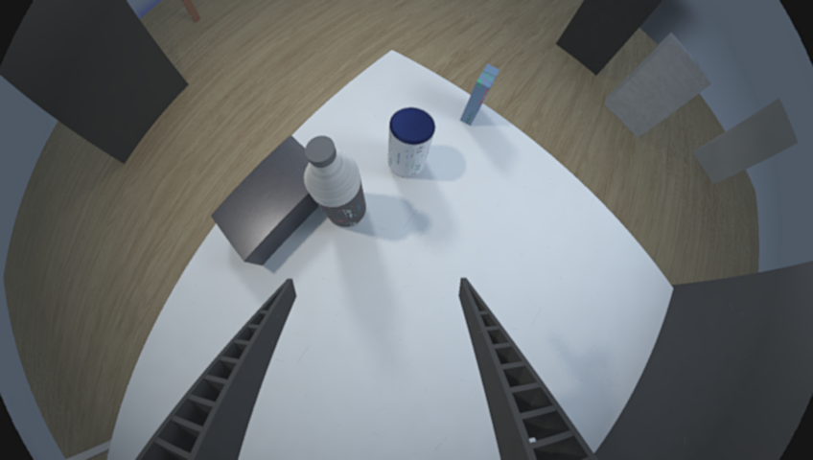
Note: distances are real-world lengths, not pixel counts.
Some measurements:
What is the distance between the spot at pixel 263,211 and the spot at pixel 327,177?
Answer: 167 mm.
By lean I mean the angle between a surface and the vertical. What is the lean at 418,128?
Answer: 90°.
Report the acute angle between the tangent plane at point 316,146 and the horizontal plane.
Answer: 0°.
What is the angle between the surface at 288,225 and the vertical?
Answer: 0°.
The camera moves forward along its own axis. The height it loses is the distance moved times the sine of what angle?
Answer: 77°.
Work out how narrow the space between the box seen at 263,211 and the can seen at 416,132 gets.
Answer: 97 mm.
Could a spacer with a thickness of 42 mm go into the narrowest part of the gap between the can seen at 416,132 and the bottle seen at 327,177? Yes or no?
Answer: Yes.
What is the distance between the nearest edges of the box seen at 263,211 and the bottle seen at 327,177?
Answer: 6 mm.
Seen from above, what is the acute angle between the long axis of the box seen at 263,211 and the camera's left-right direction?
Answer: 47°.
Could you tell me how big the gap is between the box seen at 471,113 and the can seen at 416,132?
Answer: 114 mm.
